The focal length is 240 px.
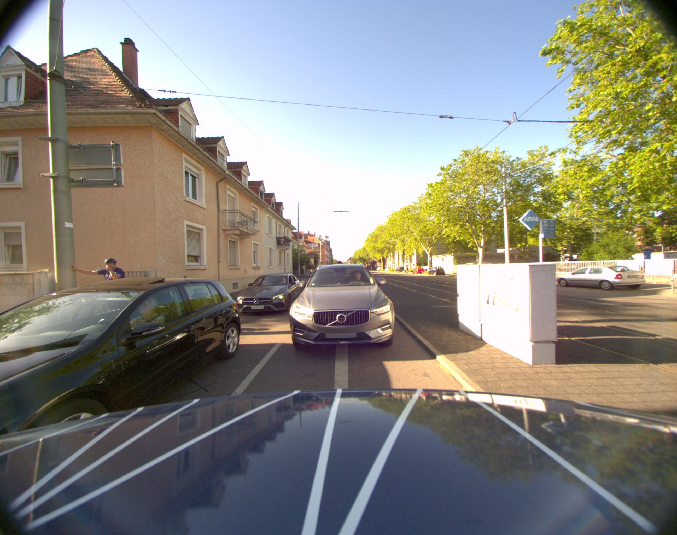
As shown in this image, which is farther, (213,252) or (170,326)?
(213,252)

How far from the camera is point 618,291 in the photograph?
13575 millimetres

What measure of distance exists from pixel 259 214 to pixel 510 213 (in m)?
27.8

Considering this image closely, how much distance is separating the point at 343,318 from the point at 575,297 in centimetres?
1265

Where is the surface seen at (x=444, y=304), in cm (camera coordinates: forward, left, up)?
(932, -411, -134)

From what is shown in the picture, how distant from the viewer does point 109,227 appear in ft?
30.2

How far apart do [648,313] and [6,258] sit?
22534 mm

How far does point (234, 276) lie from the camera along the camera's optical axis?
16.1 m

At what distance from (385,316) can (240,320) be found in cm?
588

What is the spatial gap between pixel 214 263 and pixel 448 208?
2488 centimetres

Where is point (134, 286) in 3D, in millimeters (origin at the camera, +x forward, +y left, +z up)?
(9160, 7894, -630)

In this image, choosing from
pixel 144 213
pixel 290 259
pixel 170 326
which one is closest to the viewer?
pixel 170 326

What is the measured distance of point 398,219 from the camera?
163 feet

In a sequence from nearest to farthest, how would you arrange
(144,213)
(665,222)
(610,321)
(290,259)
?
1. (610,321)
2. (144,213)
3. (290,259)
4. (665,222)

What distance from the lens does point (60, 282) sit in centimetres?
581

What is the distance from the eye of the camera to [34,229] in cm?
921

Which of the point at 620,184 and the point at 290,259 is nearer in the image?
the point at 620,184

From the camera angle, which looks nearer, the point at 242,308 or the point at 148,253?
the point at 242,308

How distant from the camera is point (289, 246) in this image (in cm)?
2906

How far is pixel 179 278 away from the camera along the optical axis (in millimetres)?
10667

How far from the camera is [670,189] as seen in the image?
13700mm

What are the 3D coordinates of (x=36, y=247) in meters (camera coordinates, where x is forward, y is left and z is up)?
(9.23, 11.78, 0.87)

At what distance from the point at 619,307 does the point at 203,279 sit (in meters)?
17.0
